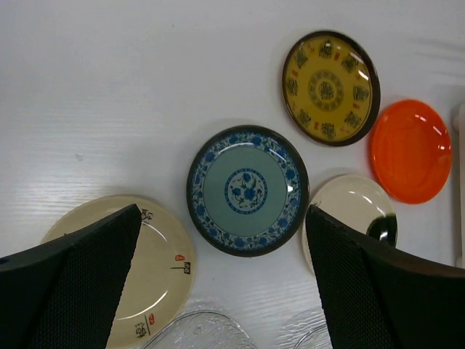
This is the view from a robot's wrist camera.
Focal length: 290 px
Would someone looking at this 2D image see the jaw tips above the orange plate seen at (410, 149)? no
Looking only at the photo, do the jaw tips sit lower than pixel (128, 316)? no
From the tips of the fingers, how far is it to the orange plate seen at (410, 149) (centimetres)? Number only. 38.7
